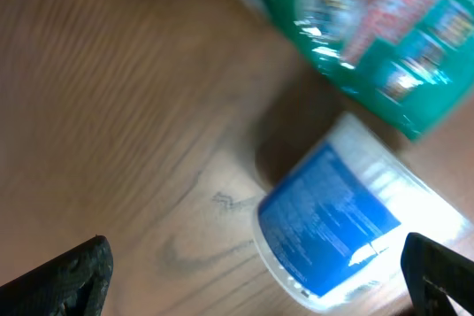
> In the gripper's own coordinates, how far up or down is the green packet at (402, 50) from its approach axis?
Go 0.060 m up.
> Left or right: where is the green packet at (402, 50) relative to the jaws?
Right, as far as I can tell.
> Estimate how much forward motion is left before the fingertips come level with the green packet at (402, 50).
Close to 0.083 m.
